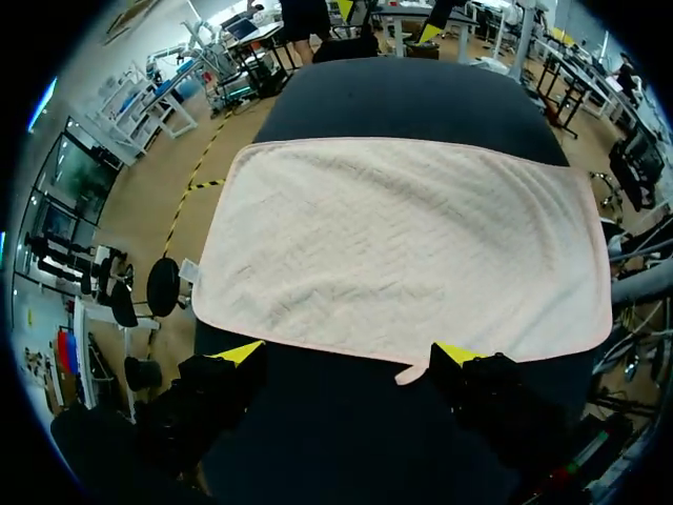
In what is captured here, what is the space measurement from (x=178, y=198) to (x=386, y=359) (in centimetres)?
204.2

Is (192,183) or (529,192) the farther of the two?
(192,183)

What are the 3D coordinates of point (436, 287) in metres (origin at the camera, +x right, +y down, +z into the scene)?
(0.110, 0.033, 0.252)

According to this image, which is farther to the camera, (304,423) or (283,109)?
(283,109)

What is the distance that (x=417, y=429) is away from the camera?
0.661 ft

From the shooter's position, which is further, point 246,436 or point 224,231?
point 224,231

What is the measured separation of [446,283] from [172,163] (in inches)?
104.32

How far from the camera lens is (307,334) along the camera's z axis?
251mm

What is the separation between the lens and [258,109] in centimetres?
159.0

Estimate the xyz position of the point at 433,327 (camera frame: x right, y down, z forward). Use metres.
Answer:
(0.104, 0.079, 0.239)

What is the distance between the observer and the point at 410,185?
288 mm

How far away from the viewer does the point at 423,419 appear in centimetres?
20.6

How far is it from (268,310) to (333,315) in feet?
0.275

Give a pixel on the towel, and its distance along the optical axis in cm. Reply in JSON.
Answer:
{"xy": [399, 241], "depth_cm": 27.6}

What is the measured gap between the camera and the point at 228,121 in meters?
1.640

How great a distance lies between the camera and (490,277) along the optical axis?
0.792ft

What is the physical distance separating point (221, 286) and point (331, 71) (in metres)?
0.581

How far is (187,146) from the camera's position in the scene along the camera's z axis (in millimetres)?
1699
